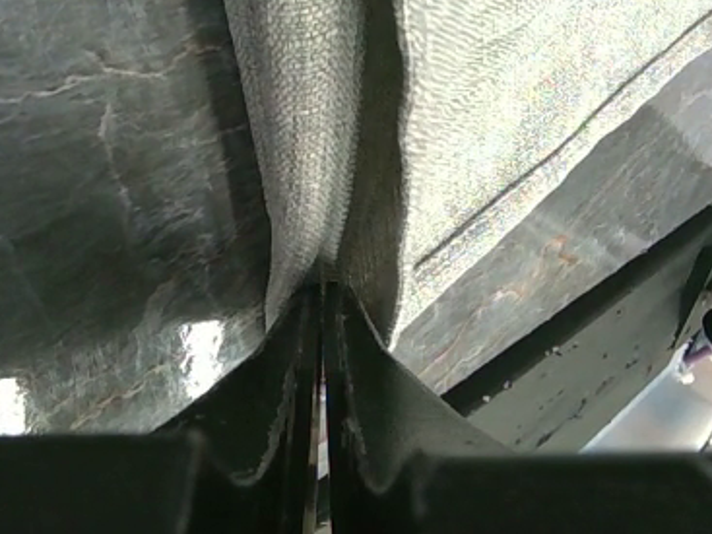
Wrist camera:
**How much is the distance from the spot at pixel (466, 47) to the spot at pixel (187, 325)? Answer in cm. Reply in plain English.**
The direct distance between the spot at pixel (466, 47) and the spot at pixel (187, 325) works out to 7.6 cm.

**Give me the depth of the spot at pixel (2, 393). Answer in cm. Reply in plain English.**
From the lens, the spot at pixel (2, 393) is about 11.2 cm away.

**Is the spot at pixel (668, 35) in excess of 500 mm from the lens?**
nope

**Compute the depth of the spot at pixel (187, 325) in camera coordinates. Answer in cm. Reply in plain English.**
The z-distance from the camera to the spot at pixel (187, 325) is 13.4 cm.

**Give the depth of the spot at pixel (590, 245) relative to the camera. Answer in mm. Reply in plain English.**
Measured from the camera, the spot at pixel (590, 245) is 271 mm away.

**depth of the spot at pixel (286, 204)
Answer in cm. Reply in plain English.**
The spot at pixel (286, 204) lies at roughly 12.8 cm from the camera.

